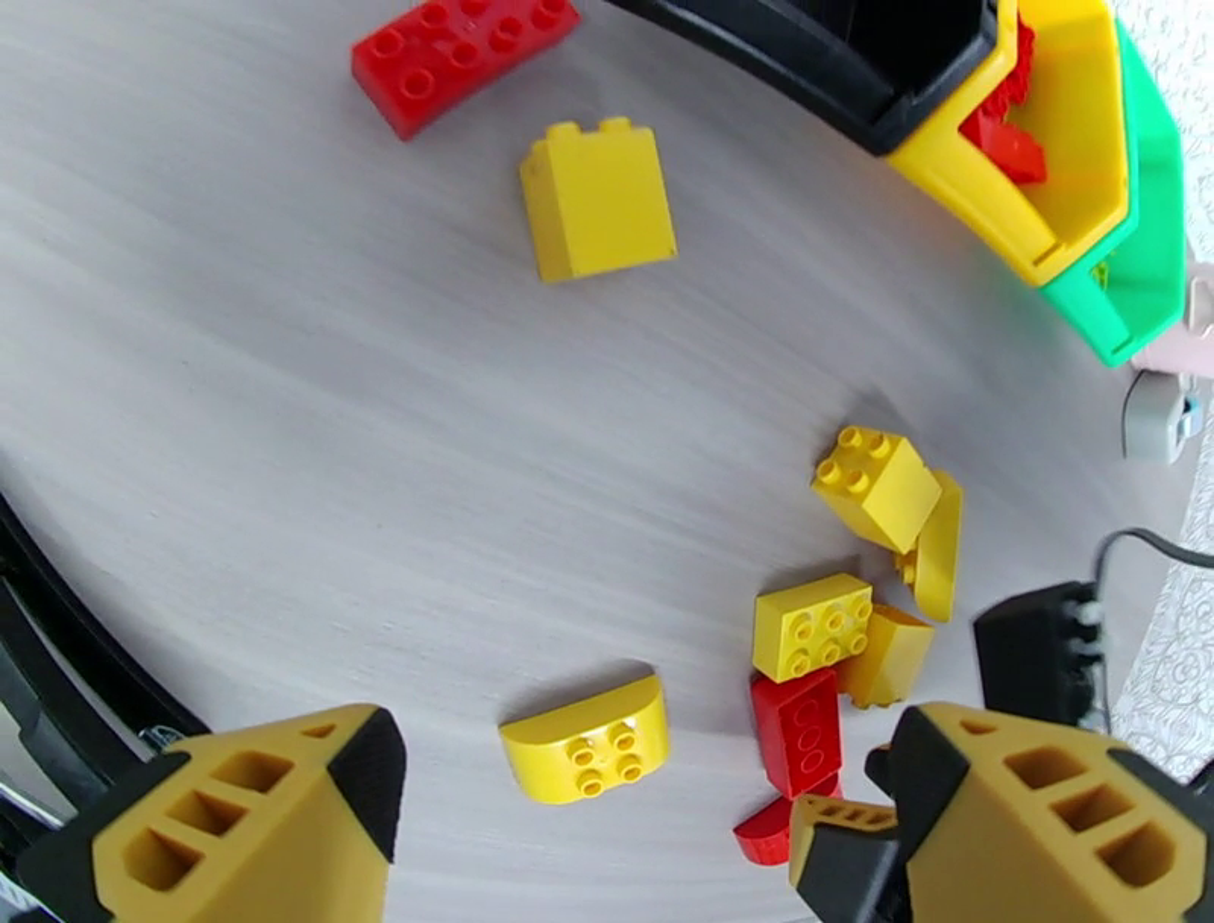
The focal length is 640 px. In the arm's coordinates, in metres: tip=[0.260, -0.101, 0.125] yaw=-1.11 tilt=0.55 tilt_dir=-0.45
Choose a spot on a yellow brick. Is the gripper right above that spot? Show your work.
Yellow brick: at (592, 187)
Where the gripper would land: (466, 550)
Offset right in the image ≈ 0.029 m
Offset up in the image ≈ 0.107 m
Image right, in the arm's axes = (cos(yaw), sin(yaw)) = (cos(-1.11), sin(-1.11)) = (0.445, -0.896)
Image up, in the arm's axes = (-sin(yaw), cos(yaw)) = (0.896, 0.445)
Move = offset right × image right + offset up × image up = 0.029 × (0.445, -0.896) + 0.107 × (0.896, 0.445) = (0.109, 0.022) m
Target = tip + move = (0.260, -0.101) + (0.109, 0.022) = (0.369, -0.079) m
Distance to move = √(0.109² + 0.022²) = 0.111 m
Lined up (within 0.02 m)? 0.111 ≥ 0.02, so no
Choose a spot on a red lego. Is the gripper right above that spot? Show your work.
Red lego: at (798, 709)
Where the gripper would land: (466, 550)
Offset right in the image ≈ 0.127 m
Offset up in the image ≈ -0.082 m
Image right, in the arm's axes = (cos(yaw), sin(yaw)) = (cos(-1.11), sin(-1.11)) = (0.445, -0.896)
Image up, in the arm's axes = (-sin(yaw), cos(yaw)) = (0.896, 0.445)
Move = offset right × image right + offset up × image up = 0.127 × (0.445, -0.896) + (-0.082) × (0.896, 0.445) = (-0.017, -0.150) m
Target = tip + move = (0.260, -0.101) + (-0.017, -0.150) = (0.243, -0.251) m
Distance to move = √((-0.017)² + (-0.150)²) = 0.151 m
Lined up (within 0.02 m)? 0.151 ≥ 0.02, so no
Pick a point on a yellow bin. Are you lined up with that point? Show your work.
Yellow bin: at (1043, 225)
Where the gripper would land: (466, 550)
Offset right in the image ≈ 0.234 m
Offset up in the image ≈ 0.129 m
Image right, in the arm's axes = (cos(yaw), sin(yaw)) = (cos(-1.11), sin(-1.11)) = (0.445, -0.896)
Image up, in the arm's axes = (-sin(yaw), cos(yaw)) = (0.896, 0.445)
Move = offset right × image right + offset up × image up = 0.234 × (0.445, -0.896) + 0.129 × (0.896, 0.445) = (0.220, -0.152) m
Target = tip + move = (0.260, -0.101) + (0.220, -0.152) = (0.480, -0.253) m
Distance to move = √(0.220² + (-0.152)²) = 0.267 m
Lined up (within 0.02 m)? 0.267 ≥ 0.02, so no
